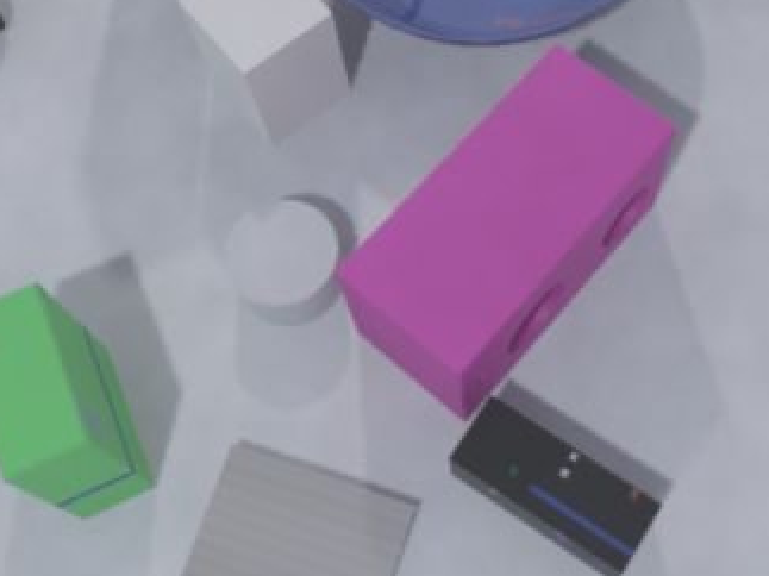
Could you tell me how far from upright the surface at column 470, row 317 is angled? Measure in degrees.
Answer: 90
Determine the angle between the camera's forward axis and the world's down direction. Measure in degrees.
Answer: 21
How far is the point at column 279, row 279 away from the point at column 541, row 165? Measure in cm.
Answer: 9.0
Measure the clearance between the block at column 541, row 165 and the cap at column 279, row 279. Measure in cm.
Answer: 1.2
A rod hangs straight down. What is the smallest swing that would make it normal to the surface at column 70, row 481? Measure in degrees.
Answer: 90
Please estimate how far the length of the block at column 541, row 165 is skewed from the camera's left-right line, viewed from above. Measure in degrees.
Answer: 48
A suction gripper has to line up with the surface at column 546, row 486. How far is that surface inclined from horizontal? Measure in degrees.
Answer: 0
